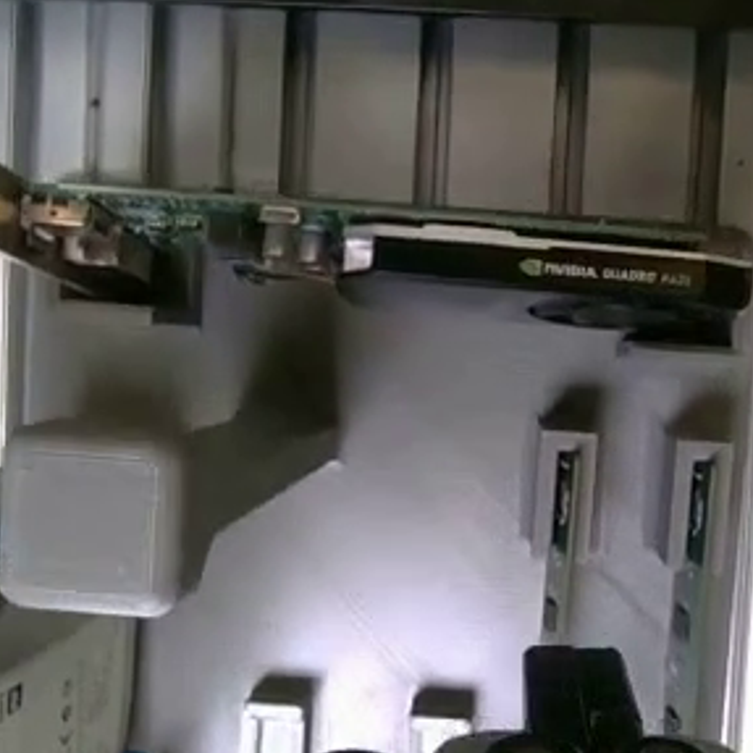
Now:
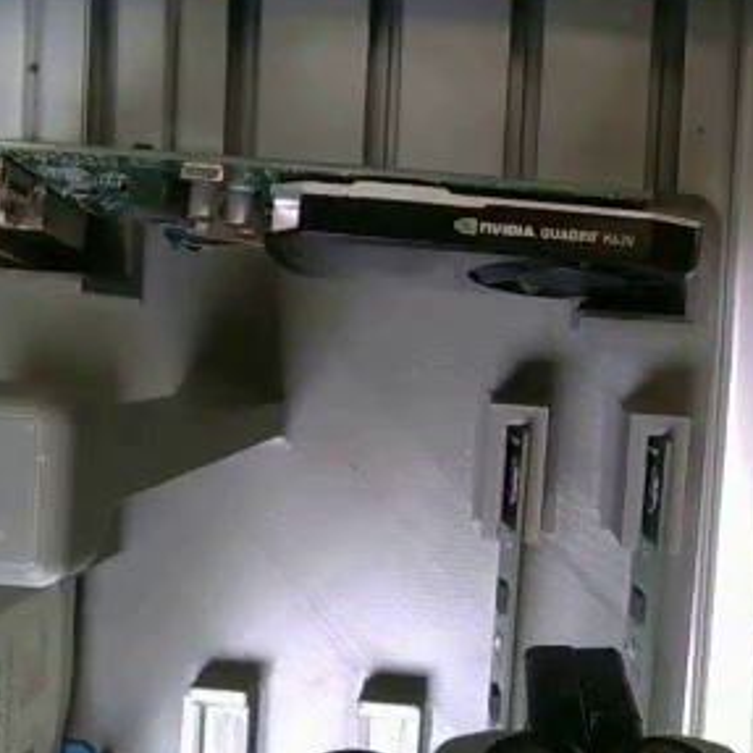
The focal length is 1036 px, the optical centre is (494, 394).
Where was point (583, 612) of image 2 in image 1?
[628, 628]
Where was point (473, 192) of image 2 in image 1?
[538, 235]
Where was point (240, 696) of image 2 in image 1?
[295, 710]
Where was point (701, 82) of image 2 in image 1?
[741, 119]
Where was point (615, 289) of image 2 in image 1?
[666, 324]
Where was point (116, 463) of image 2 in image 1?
[216, 498]
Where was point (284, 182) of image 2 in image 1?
[356, 223]
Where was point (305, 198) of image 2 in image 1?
[378, 239]
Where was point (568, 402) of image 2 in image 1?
[613, 427]
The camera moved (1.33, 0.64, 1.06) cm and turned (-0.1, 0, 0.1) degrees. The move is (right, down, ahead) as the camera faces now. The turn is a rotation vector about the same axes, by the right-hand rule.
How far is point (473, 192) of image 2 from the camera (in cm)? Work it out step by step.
In image 1: (538, 235)
Lens distortion: small
Corrected for the turn = (538, 235) rotated by (0.1, 0, -0.1) degrees = (538, 233)
Disparity in x = 538 - 473 = 65 px
Pixels from centre = 538 - 494 = 44 px
Depth = (focal length * move right - pixels from centre * move ahead) / disparity = (1036 * 1.33 - 44 * 1.06) / 65 = (1377.88 - 46.64) / 65 = 1331.24 / 65 = 20.5 cm
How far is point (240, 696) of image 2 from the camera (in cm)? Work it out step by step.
In image 1: (295, 710)
Lens distortion: small
Corrected for the turn = (295, 710) rotated by (0.1, 0, -0.1) degrees = (296, 708)
Disparity in x = 296 - 240 = 56 px
Pixels from centre = 296 - 494 = -198 px
Depth = (focal length * move right - pixels from centre * move ahead) / disparity = (1036 * 1.33 - (-198) * 1.06) / 56 = (1377.88 - (-209.88)) / 56 = 1587.76 / 56 = 28.4 cm
